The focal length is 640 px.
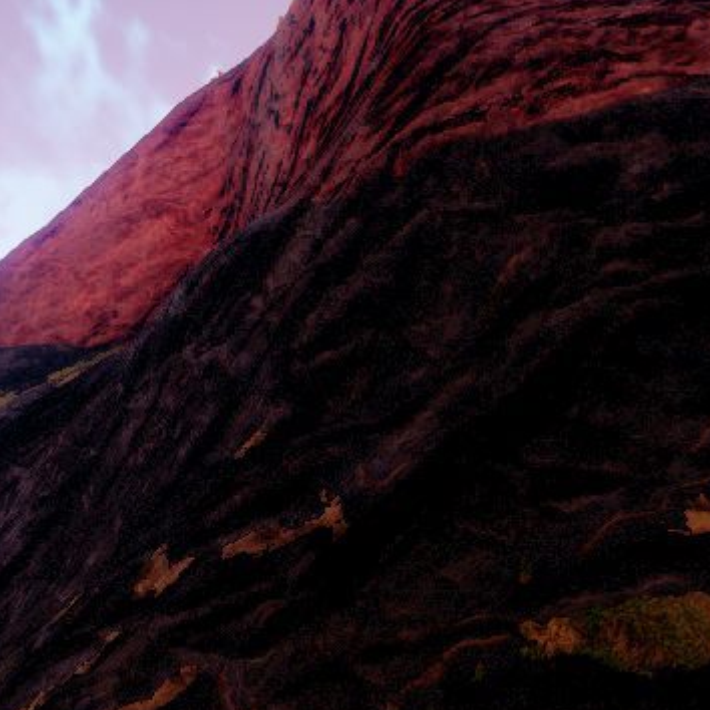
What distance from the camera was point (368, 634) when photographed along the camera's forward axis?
7.00 ft

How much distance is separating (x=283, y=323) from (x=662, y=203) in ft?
9.21

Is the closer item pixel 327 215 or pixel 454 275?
pixel 454 275

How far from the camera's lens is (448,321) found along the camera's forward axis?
12.5 ft

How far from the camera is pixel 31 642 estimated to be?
4.41 m

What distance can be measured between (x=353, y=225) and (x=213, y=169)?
9.93 meters

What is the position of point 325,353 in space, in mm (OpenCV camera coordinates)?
(-191, -19, 4337)

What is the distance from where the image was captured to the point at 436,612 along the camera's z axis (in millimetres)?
2062

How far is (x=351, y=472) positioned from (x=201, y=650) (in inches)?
39.3

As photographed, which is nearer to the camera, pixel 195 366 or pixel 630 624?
pixel 630 624

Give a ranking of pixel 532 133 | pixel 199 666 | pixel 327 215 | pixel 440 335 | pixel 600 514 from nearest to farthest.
pixel 600 514 → pixel 199 666 → pixel 440 335 → pixel 532 133 → pixel 327 215

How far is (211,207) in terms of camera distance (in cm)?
1359

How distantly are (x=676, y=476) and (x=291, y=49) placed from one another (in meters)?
11.3

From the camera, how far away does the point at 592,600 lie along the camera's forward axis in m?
1.80

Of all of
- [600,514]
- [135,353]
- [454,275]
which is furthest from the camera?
[135,353]

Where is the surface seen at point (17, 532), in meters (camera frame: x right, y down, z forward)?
(-3.63, 1.89, 7.19)

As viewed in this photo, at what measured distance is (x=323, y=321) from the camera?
15.0 feet

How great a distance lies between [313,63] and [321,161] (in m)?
4.50

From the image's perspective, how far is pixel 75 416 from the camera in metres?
8.45

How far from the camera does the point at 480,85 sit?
5062 millimetres

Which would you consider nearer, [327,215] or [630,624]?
[630,624]

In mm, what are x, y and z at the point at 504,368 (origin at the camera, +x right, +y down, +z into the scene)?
(755, 57, 3213)

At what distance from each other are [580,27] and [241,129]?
971cm
